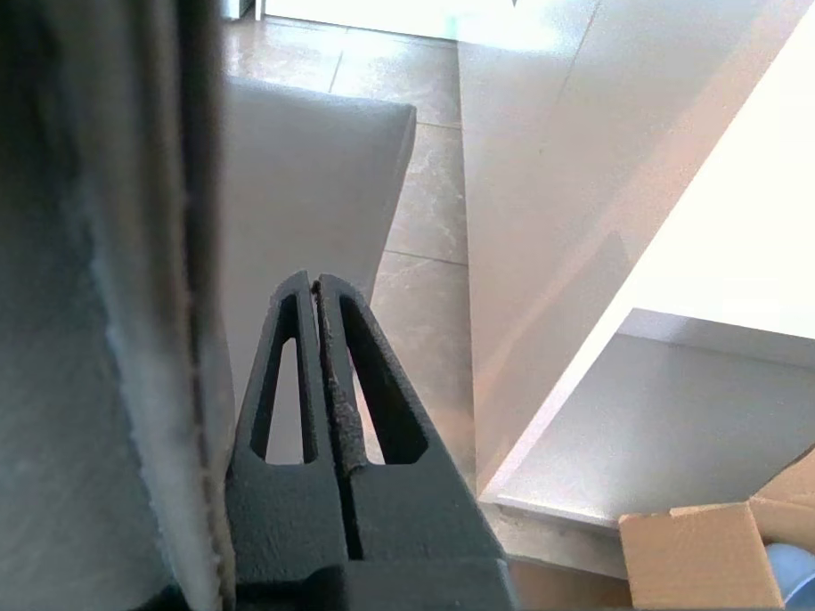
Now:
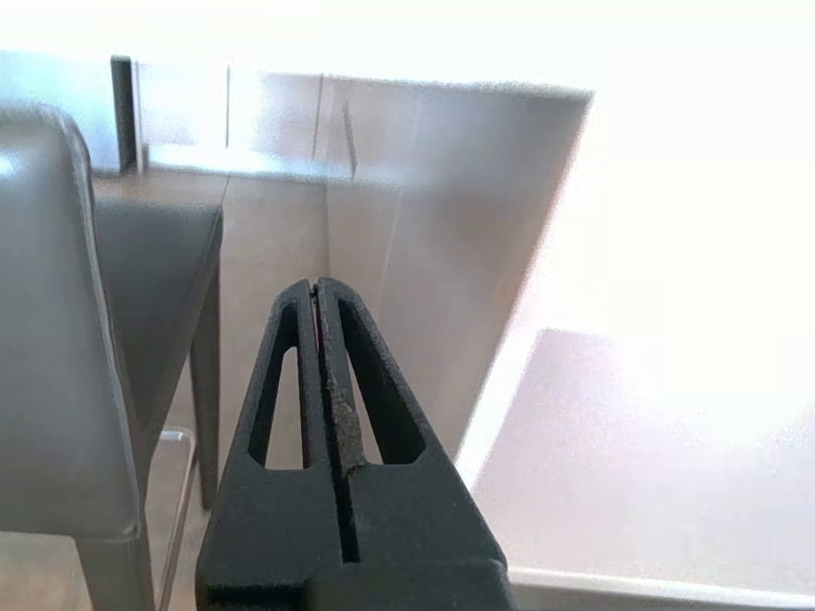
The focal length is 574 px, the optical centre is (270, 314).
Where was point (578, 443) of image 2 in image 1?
out of view
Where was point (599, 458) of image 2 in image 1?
out of view
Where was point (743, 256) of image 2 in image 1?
out of view
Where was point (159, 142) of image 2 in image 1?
out of view
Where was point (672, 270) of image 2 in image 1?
out of view
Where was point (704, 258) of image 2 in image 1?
out of view
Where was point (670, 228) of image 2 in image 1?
out of view
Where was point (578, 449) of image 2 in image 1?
out of view
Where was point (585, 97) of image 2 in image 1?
out of view
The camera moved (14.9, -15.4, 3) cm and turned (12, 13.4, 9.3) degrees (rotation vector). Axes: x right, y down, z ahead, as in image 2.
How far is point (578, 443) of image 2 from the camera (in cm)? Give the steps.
In image 1: out of view, so can't triangulate
Estimated depth ≈ 36.5 cm
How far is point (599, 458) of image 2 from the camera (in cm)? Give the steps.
In image 1: out of view, so can't triangulate
Estimated depth ≈ 37.5 cm
